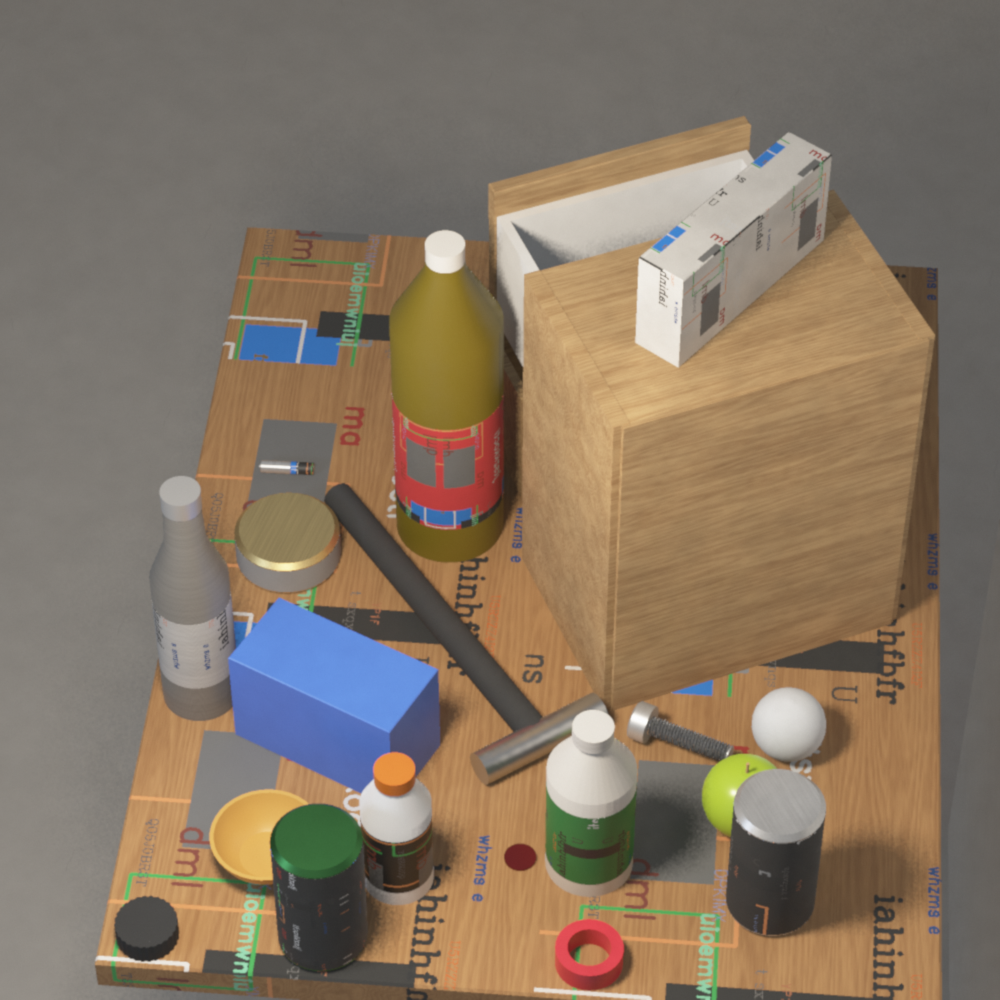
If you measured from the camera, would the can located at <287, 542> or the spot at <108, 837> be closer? It looks like the can located at <287, 542> is nearer.
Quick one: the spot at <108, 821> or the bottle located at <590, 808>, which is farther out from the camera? The farther one is the spot at <108, 821>.
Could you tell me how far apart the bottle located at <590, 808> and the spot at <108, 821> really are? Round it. Straight line: 4ft.
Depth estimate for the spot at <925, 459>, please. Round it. Roughly 9ft from the viewpoint.
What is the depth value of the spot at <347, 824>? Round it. That's 8ft.
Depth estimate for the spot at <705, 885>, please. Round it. Looks like 8ft.
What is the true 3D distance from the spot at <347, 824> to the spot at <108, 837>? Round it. Around 4ft, point to point.
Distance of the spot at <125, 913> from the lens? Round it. It's 8ft away.
